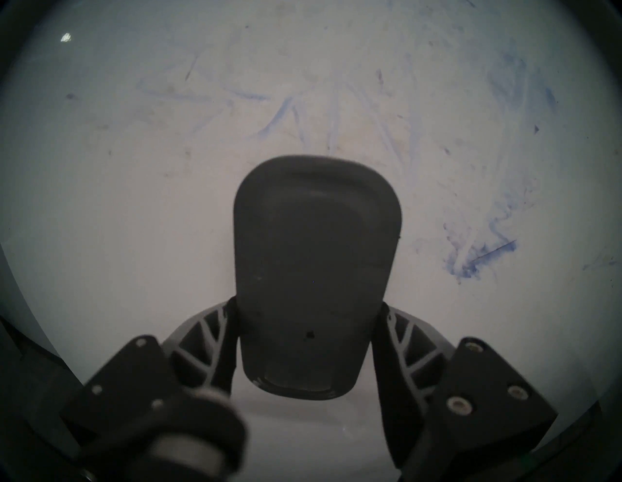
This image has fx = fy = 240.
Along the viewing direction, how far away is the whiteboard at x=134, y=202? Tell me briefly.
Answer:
About 0.116 m from the camera.
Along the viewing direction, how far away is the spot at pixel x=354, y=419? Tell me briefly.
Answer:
About 0.229 m from the camera.
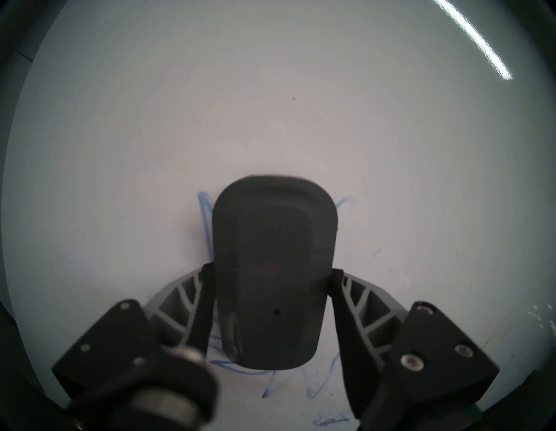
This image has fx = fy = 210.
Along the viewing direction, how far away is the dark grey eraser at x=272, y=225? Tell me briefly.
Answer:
About 0.096 m from the camera.
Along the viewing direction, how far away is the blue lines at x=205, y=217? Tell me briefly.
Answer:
About 0.119 m from the camera.
